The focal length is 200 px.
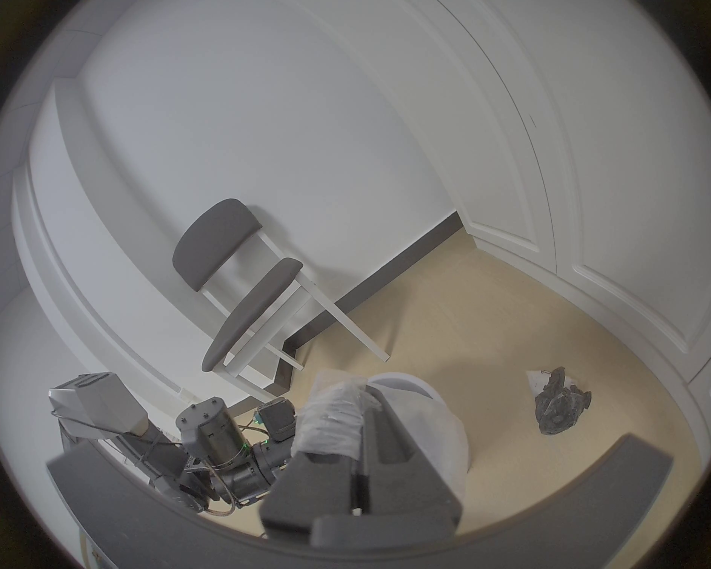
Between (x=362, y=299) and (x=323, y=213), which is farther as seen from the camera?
(x=362, y=299)

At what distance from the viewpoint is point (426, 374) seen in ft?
1.657

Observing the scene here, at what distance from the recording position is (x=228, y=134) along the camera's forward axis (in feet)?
1.942

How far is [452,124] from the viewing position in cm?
34.3

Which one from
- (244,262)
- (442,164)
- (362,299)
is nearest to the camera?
(442,164)

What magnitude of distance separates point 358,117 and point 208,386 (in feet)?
4.789

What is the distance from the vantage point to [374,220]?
842 mm

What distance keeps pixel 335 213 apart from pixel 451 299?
1.888 feet

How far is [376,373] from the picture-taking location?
626 millimetres

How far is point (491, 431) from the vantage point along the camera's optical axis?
0.965ft

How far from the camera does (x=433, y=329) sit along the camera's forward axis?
0.606 meters

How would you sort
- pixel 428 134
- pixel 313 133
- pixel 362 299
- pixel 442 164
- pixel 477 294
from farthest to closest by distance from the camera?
1. pixel 362 299
2. pixel 313 133
3. pixel 477 294
4. pixel 442 164
5. pixel 428 134

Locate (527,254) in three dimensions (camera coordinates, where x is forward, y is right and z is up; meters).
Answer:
(0.413, 0.457, 0.081)

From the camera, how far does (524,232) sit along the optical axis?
37.8 centimetres

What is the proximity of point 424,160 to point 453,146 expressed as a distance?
388mm

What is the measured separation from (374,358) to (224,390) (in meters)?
0.832

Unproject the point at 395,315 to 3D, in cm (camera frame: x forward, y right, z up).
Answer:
(78.0, 16.2, -12.5)

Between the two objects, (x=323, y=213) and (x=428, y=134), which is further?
(x=323, y=213)

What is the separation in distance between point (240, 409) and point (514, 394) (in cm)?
127.2

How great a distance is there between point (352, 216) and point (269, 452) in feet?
2.696

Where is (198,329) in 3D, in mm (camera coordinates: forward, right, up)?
(652, -640, -182)

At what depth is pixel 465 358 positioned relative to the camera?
0.462m
